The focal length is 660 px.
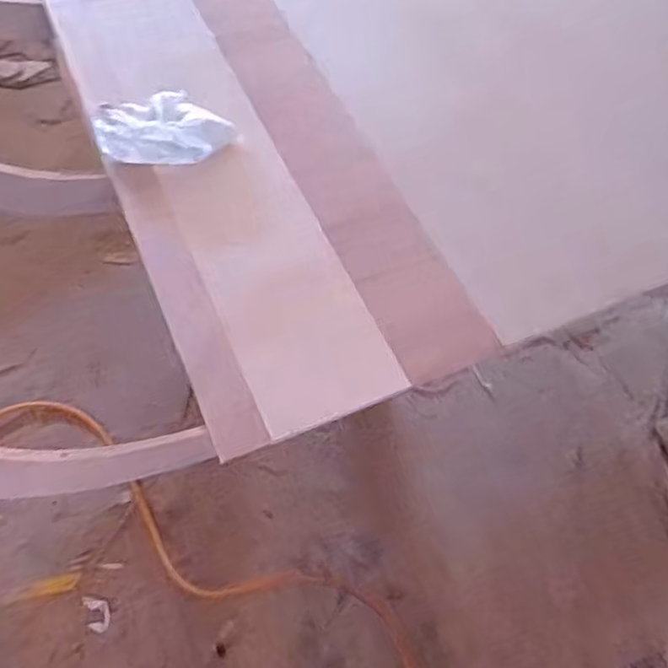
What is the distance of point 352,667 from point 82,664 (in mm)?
568

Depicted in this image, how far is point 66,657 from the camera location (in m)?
1.38

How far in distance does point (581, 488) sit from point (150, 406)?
1.11 meters

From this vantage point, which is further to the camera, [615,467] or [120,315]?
[120,315]

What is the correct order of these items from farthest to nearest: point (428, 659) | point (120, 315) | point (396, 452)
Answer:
point (120, 315) > point (396, 452) > point (428, 659)

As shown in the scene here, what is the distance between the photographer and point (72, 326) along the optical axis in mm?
1718

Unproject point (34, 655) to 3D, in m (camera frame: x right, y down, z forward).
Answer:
(-0.632, 0.679, 1.395)

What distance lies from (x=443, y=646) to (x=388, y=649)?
0.12 m

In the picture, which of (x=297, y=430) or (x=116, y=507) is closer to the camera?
(x=297, y=430)

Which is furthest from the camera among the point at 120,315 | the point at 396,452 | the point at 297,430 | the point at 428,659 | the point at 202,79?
the point at 120,315

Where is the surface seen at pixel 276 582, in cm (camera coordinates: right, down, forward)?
(-12.4, 53.4, 142.3)

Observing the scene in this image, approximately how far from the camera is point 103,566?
58.85 inches

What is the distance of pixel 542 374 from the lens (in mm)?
1642

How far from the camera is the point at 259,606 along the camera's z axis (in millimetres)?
1406

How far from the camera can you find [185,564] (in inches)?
60.12

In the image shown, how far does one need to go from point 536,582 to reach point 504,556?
8.2cm

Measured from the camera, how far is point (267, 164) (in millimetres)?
879

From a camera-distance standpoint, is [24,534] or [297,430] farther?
[24,534]

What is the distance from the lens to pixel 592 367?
164.9 cm

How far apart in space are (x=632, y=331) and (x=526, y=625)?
0.90 m

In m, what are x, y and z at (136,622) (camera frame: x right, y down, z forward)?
(-0.430, 0.626, 1.438)

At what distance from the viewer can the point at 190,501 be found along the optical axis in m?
1.56

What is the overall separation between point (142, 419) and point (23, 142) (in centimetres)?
85.2
